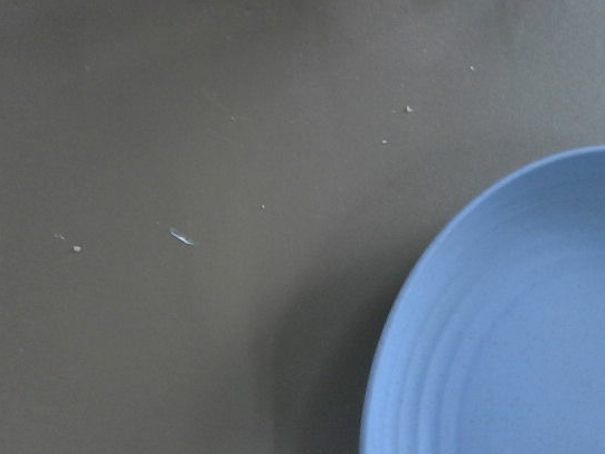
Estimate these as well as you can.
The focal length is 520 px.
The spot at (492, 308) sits 19.7 cm from the camera.
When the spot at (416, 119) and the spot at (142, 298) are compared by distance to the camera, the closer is the spot at (142, 298).
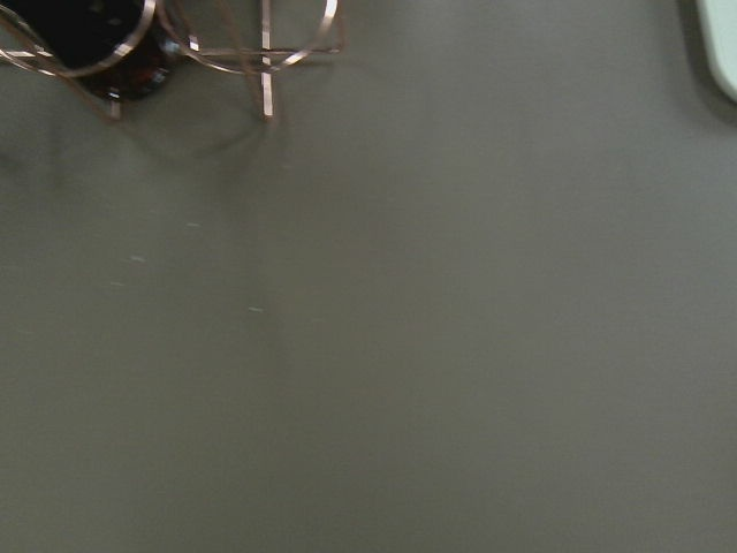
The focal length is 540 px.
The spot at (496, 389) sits 29.9 cm from the camera.
